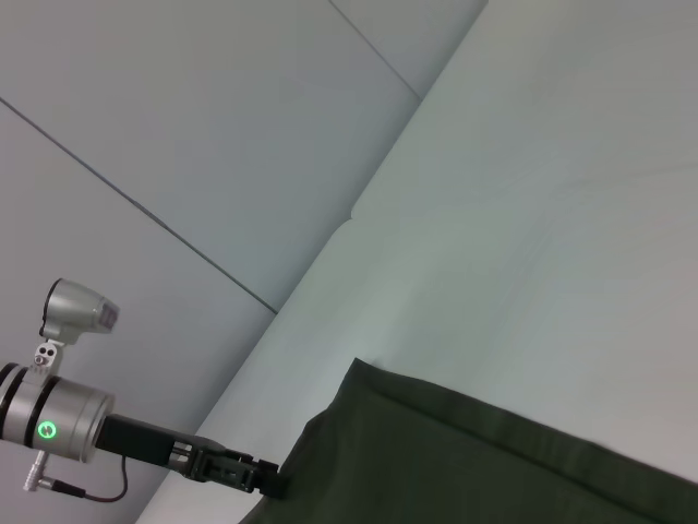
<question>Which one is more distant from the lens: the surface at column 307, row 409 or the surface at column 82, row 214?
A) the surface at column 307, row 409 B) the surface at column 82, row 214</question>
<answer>B)</answer>
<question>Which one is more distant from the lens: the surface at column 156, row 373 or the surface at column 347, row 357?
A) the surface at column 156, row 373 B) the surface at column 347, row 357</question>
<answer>A)</answer>
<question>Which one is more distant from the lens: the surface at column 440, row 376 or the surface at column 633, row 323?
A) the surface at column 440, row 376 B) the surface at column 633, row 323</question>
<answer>A)</answer>
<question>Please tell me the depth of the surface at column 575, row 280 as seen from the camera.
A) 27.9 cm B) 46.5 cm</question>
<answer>B)</answer>
